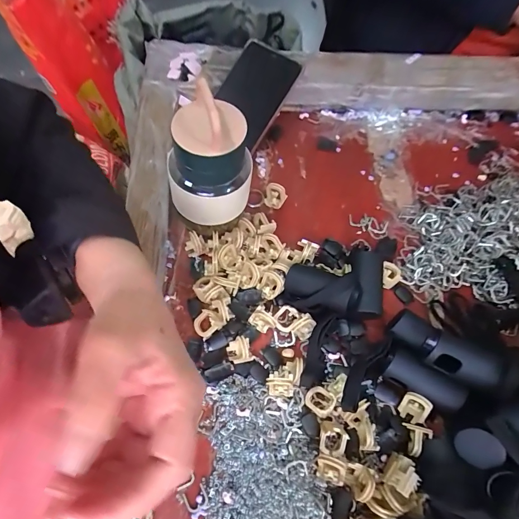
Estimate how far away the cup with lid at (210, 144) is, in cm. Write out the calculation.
Opposite edges: (203, 78), (203, 227)
Physical size ≈ 13.3 cm
Size in the image = 227 - 78 = 149 px
Focal length ≈ 330 px
Distance = focal length · physical size / size in the image = 330 · 13.3 / 149 = 29.5 cm
